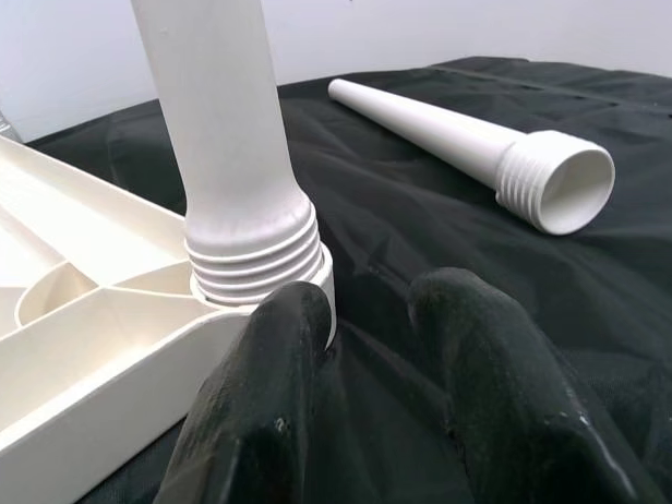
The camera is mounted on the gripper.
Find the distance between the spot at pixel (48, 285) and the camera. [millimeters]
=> 181 mm.
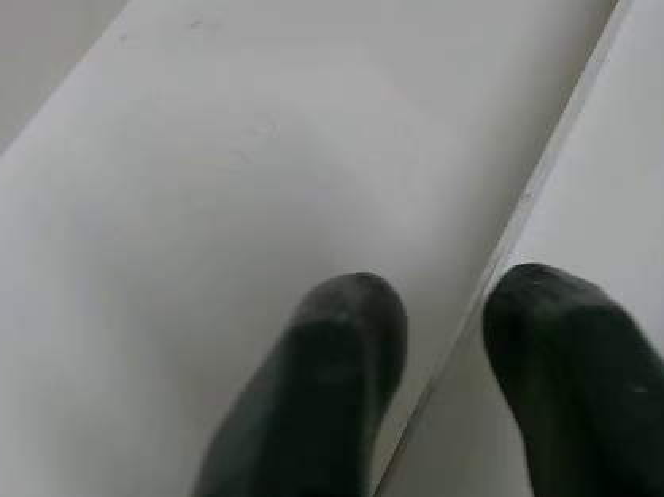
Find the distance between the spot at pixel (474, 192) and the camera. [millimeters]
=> 144 mm.
